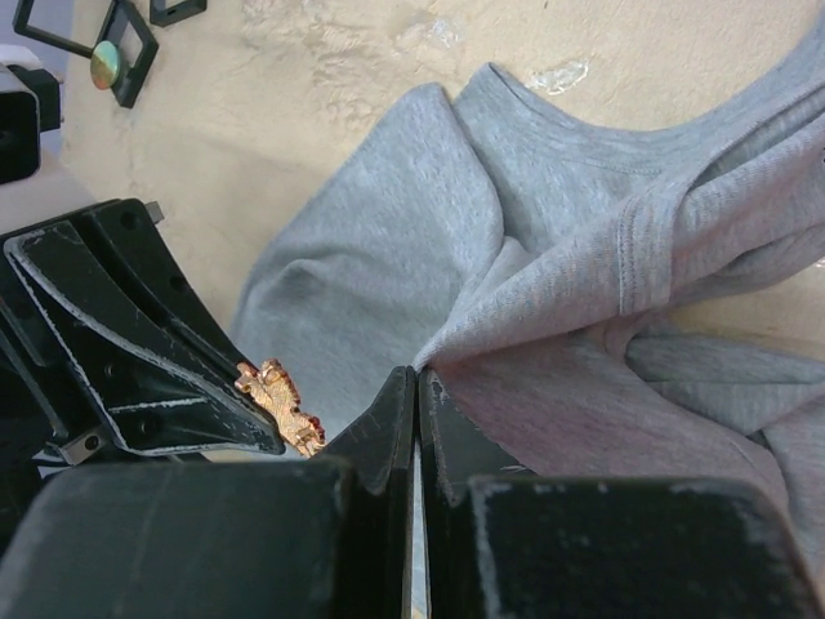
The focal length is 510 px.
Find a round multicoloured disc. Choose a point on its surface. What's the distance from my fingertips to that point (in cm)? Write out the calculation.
Where the fingertips would meet: pixel (417, 378), depth: about 14.9 cm
Round multicoloured disc: pixel (107, 63), depth: about 46.3 cm
Ahead = object depth - fingertip depth = 46.3 - 14.9 = 31.4 cm
Right of the fingertips: about -29.0 cm
Down from the fingertips: about -25.2 cm
Distance = sqrt(ahead^2 + right^2 + down^2) = sqrt(31.4^2 + (-29.0)^2 + (-25.2)^2) = 49.6 cm
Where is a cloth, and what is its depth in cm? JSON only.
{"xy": [505, 244], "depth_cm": 24.5}
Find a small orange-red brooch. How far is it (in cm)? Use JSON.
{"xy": [271, 386], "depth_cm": 17.8}
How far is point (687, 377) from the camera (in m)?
0.206
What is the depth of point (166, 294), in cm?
20.9
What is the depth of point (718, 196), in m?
0.172
